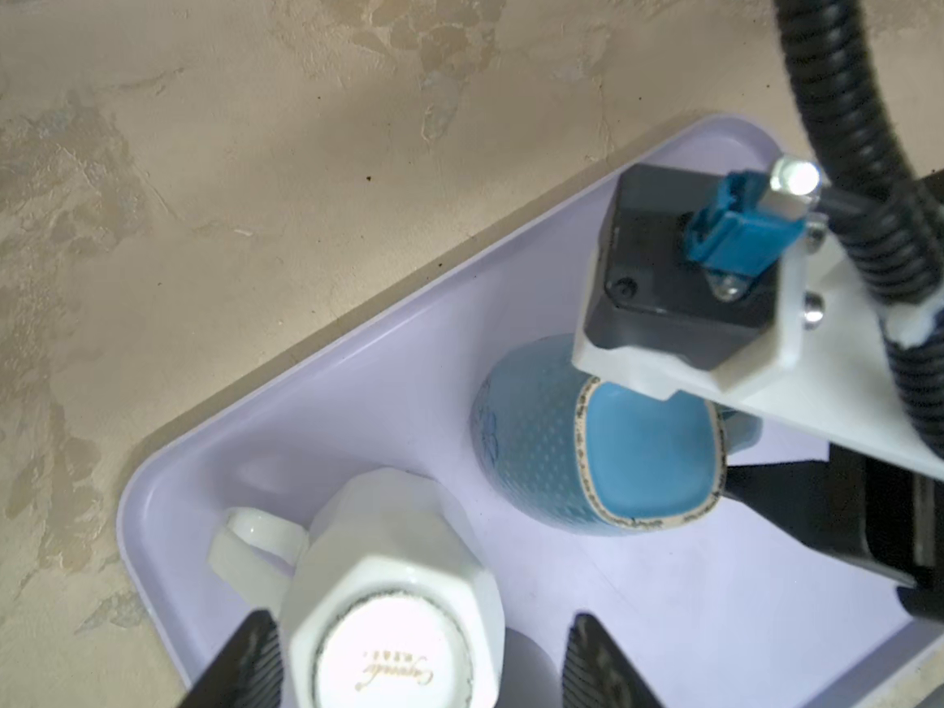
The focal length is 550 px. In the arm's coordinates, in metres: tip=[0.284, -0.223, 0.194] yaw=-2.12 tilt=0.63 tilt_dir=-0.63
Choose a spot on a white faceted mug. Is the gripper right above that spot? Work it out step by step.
White faceted mug: pixel (385, 605)
Where the gripper would land: (419, 561)
Gap right in the image: about -0.010 m
Gap up in the image: about -0.011 m
Image right, in the arm's axes = (cos(yaw), sin(yaw)) = (cos(-2.12), sin(-2.12)) = (-0.522, -0.853)
Image up, in the arm's axes = (-sin(yaw), cos(yaw)) = (0.853, -0.522)
Move = gap right * image right + gap up * image up = -0.010 * (-0.522, -0.853) + (-0.011) * (0.853, -0.522) = (-0.004, 0.014) m
New position = tip + move = (0.284, -0.223) + (-0.004, 0.014) = (0.280, -0.209) m
Length of the move = sqrt((-0.004)^2 + 0.014^2) = 0.015 m
Lined up (within 0.02 m)? 0.015 < 0.02, so yes
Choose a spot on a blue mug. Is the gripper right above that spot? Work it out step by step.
Blue mug: pixel (607, 460)
Where the gripper would land: (419, 561)
Gap right in the image: about 0.061 m
Gap up in the image: about 0.025 m
Image right, in the arm's axes = (cos(yaw), sin(yaw)) = (cos(-2.12), sin(-2.12)) = (-0.522, -0.853)
Image up, in the arm's axes = (-sin(yaw), cos(yaw)) = (0.853, -0.522)
Move = gap right * image right + gap up * image up = 0.061 * (-0.522, -0.853) + 0.025 * (0.853, -0.522) = (-0.011, -0.065) m
New position = tip + move = (0.284, -0.223) + (-0.011, -0.065) = (0.273, -0.288) m
Length of the move = sqrt((-0.011)^2 + (-0.065)^2) = 0.066 m
Lined up (within 0.02 m)? 0.066 >= 0.02, so no
